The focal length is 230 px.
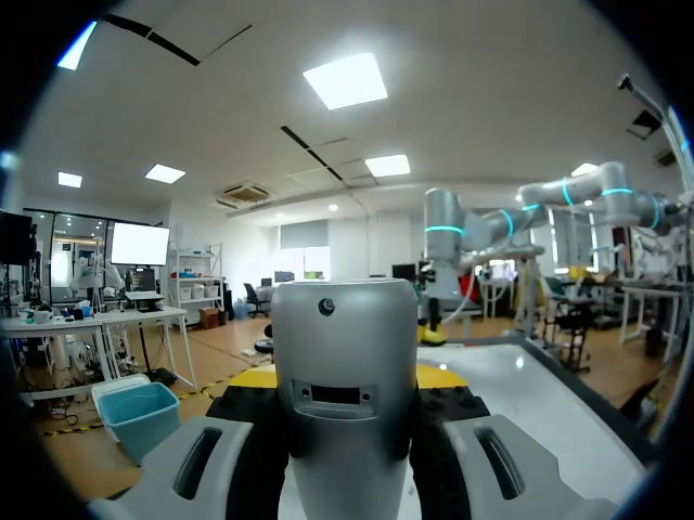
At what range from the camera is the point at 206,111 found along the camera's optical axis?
1.512 meters

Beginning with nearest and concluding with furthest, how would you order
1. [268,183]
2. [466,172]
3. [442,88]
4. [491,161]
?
[442,88] < [491,161] < [466,172] < [268,183]

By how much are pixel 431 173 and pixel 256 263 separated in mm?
4628

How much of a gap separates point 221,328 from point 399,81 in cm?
457.8

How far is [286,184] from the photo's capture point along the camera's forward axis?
3.781 m

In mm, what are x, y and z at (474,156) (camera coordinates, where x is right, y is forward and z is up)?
(1759, 2701, 1616)

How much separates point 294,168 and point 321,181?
70.7 cm

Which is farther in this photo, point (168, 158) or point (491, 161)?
point (491, 161)

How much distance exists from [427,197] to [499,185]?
13.026 feet

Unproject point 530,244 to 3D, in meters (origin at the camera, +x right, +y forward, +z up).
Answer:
(1.601, 1.605, 0.215)

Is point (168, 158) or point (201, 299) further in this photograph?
point (201, 299)

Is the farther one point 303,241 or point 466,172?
point 303,241

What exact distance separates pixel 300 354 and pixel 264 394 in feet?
0.088

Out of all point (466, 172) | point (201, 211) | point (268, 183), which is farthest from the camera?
point (201, 211)

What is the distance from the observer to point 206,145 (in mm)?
2112

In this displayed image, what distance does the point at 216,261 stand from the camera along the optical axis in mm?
4564

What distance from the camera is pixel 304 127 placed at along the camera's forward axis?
215.9cm

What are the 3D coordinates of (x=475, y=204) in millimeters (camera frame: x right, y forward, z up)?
(2707, 4415, 1411)

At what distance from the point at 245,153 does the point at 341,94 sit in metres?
1.578

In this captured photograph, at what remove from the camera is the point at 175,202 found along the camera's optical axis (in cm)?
358.1

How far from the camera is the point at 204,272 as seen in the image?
14.181ft

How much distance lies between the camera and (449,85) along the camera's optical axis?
1421 millimetres

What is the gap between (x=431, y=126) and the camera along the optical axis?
2138mm
